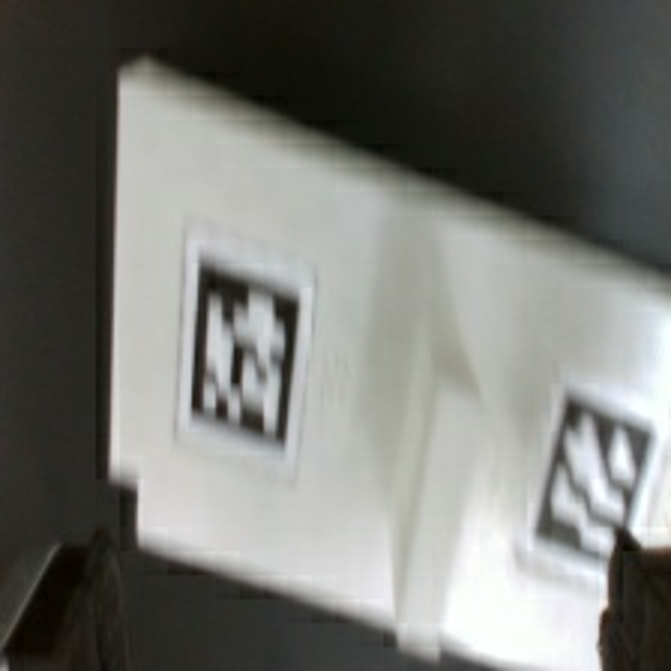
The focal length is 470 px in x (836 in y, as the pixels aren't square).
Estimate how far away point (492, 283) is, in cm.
9.1
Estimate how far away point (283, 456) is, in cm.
9.9
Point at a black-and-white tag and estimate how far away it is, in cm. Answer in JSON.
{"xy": [247, 307], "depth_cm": 9.2}
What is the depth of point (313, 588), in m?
0.105
